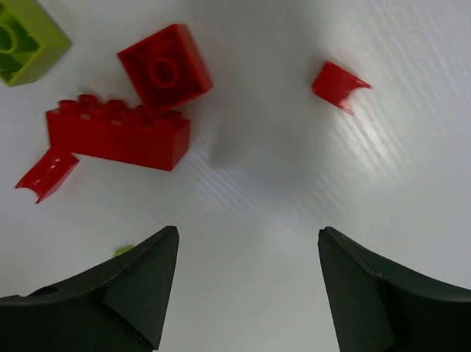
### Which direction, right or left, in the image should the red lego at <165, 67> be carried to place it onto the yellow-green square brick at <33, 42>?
left

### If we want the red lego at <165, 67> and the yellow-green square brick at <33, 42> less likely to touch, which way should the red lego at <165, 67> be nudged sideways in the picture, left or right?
right

